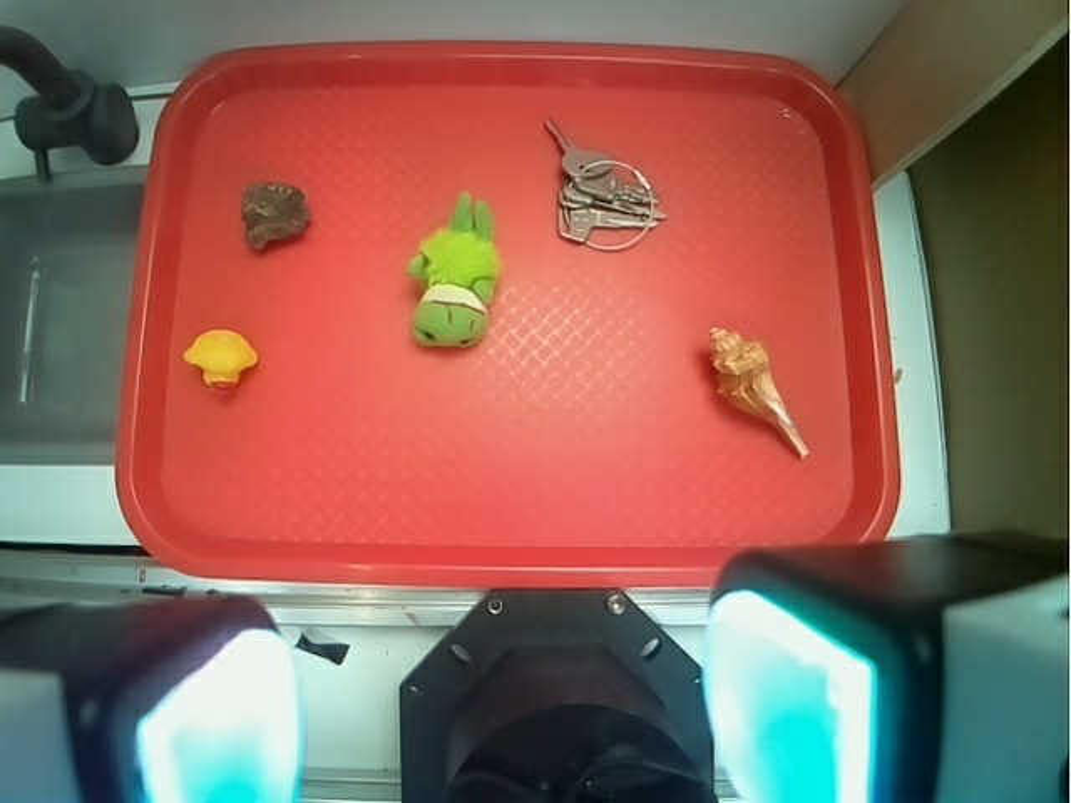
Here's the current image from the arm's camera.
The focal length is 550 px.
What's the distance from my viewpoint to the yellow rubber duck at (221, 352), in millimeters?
274 mm
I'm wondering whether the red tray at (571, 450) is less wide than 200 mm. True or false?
false
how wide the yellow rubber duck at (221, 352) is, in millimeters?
28 mm
